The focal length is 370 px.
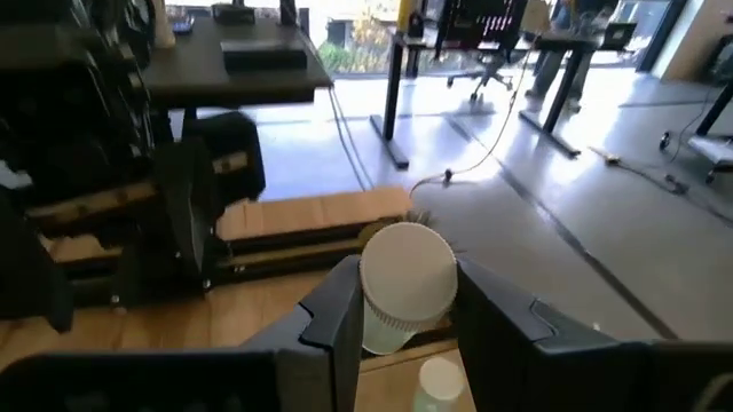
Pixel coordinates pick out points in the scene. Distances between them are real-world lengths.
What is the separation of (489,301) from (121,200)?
0.220 metres

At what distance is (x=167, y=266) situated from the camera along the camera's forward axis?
496 mm

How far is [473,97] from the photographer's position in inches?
138.99

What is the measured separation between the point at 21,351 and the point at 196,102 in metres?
0.493

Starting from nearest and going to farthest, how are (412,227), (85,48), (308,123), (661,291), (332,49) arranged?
(412,227)
(85,48)
(661,291)
(308,123)
(332,49)

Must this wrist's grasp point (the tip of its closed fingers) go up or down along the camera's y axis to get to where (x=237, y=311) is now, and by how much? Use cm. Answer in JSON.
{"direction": "down", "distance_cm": 12.0}

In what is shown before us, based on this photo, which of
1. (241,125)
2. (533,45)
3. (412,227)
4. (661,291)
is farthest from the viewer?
(533,45)

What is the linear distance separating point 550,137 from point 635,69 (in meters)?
2.774

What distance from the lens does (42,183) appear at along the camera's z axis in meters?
0.192

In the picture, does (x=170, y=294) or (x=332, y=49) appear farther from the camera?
(x=332, y=49)

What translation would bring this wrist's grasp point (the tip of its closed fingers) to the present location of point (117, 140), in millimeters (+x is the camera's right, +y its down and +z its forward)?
(-159, -57, 103)

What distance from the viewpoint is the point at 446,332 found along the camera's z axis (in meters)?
0.493

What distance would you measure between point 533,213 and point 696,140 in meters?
1.773

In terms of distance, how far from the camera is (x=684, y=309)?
1.687 meters

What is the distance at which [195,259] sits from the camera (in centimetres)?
21.0

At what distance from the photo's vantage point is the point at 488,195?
7.572 ft

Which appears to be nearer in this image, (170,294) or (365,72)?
(170,294)

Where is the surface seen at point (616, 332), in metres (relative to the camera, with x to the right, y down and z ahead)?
(1.033, 0.534, 1.561)

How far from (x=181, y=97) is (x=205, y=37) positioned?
0.347 m

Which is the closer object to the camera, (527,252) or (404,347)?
(404,347)

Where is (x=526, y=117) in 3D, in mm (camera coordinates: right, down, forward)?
(1334, -784, 3229)

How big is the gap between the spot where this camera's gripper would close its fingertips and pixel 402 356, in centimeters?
38.9

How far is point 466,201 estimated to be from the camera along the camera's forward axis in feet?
7.339

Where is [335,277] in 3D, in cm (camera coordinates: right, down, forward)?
(-0.9, 1.7, 8.8)

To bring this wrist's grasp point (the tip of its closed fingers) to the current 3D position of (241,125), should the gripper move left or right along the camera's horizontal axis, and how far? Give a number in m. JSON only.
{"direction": "left", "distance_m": 0.096}

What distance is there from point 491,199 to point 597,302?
821mm

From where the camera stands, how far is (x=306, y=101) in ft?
2.689
